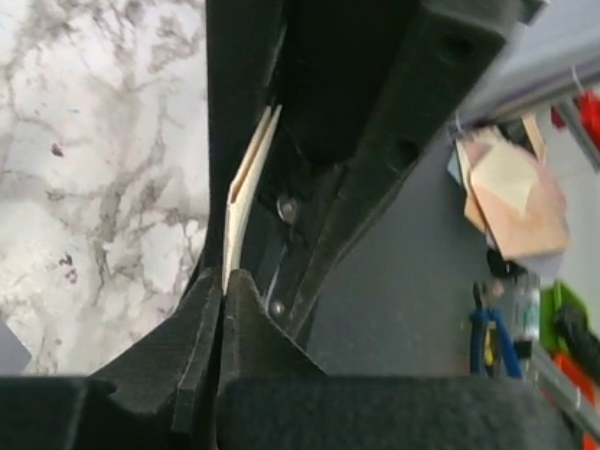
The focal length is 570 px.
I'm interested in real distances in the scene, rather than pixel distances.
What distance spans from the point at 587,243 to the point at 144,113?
2659mm

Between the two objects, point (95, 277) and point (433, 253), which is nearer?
point (95, 277)

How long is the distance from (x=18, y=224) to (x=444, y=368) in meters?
0.520

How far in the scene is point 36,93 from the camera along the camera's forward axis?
386mm

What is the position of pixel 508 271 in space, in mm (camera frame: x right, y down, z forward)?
(299, 67, 843)

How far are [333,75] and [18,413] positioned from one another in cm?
14.7

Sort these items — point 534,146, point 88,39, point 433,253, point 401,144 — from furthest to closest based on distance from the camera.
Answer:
point 534,146 > point 433,253 > point 88,39 > point 401,144

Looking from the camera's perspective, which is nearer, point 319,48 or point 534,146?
point 319,48

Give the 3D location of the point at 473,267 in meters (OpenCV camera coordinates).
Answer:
(0.240, 0.059, 0.810)

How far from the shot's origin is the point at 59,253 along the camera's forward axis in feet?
1.219

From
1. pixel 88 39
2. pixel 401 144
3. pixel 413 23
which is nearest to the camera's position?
pixel 413 23

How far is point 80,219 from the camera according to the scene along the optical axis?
1.276 ft

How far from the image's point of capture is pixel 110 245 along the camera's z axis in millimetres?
402

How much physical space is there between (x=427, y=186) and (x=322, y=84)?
0.625 meters

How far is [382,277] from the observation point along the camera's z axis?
0.646 m

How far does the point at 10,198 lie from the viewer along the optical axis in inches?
13.97

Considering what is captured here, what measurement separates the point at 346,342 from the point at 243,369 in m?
0.501

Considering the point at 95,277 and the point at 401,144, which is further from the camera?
the point at 95,277

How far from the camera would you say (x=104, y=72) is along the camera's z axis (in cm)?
43.4

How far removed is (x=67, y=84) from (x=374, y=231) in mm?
373

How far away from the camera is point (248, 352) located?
8.9 centimetres

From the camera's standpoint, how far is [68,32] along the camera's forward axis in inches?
16.44

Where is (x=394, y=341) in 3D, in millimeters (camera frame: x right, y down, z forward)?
(102, 127, 632)
